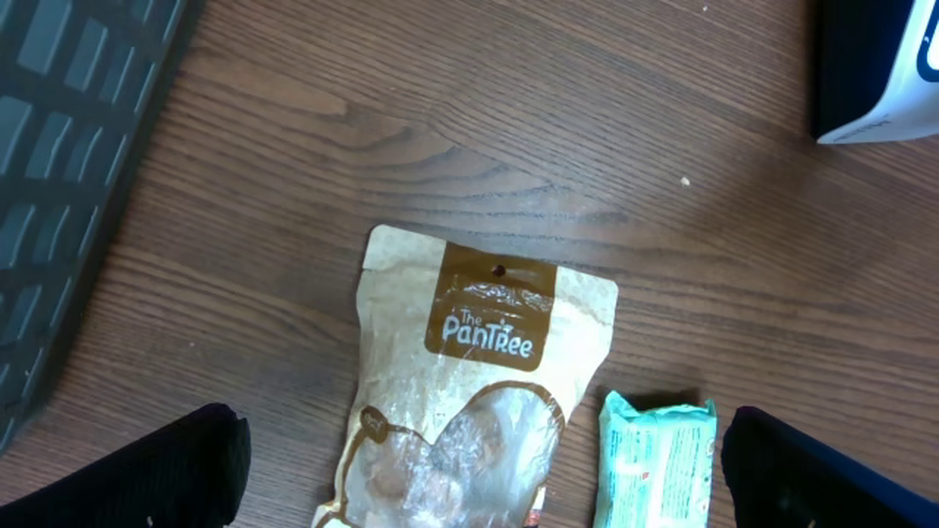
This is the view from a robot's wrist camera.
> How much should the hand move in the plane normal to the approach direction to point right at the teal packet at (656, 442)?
Right: 11.3 centimeters and down: 15.2 centimeters.
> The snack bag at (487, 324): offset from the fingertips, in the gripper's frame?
Right: 0.9 centimeters, down: 7.7 centimeters and forward: 15.6 centimeters.
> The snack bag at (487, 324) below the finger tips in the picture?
No.
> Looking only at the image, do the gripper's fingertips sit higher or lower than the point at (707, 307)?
Lower.
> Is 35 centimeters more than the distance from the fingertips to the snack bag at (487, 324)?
Yes.
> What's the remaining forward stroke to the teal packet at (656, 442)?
14.1 centimeters.
